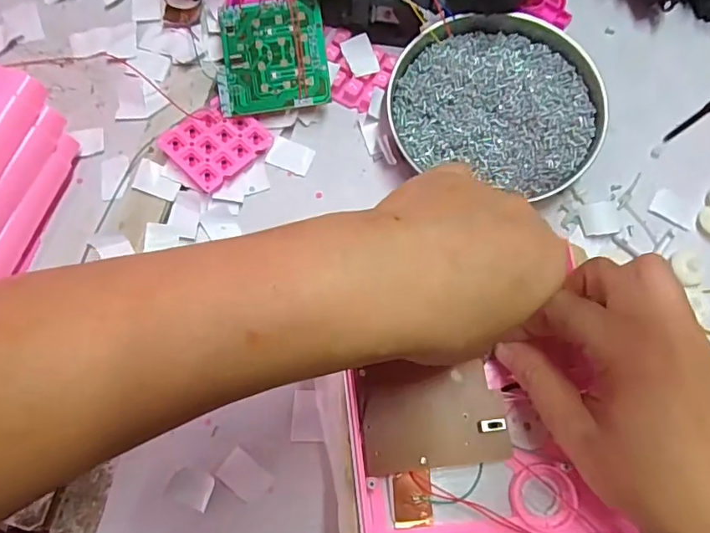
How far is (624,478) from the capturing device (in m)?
0.212

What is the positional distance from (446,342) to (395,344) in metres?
0.022

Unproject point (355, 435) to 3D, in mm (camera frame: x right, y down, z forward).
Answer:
(0, 87, 261)

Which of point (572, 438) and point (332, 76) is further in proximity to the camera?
point (332, 76)

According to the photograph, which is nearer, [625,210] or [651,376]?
[651,376]

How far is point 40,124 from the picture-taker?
1.004ft

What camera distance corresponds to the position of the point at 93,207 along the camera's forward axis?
33.3cm

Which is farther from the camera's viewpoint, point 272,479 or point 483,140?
point 483,140

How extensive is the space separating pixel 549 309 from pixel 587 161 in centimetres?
13.4

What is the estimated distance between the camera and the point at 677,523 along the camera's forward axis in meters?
0.202

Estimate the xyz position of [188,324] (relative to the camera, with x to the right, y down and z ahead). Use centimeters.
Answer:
(-4.9, 1.7, 15.0)

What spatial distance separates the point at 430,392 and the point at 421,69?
214mm

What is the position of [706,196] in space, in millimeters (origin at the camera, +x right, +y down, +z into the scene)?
(228, -45, 341)

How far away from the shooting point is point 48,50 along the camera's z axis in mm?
363

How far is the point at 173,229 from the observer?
0.329 m

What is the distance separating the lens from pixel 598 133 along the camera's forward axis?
1.088ft

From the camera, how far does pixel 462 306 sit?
0.595ft

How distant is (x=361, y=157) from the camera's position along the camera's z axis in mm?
350

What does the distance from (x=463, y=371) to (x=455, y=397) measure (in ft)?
0.048

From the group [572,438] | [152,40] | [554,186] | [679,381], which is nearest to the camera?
[679,381]

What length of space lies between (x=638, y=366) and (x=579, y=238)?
0.466 ft

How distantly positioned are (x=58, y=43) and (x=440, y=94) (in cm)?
27.3

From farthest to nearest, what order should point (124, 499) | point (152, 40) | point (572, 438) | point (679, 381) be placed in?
point (152, 40), point (124, 499), point (572, 438), point (679, 381)
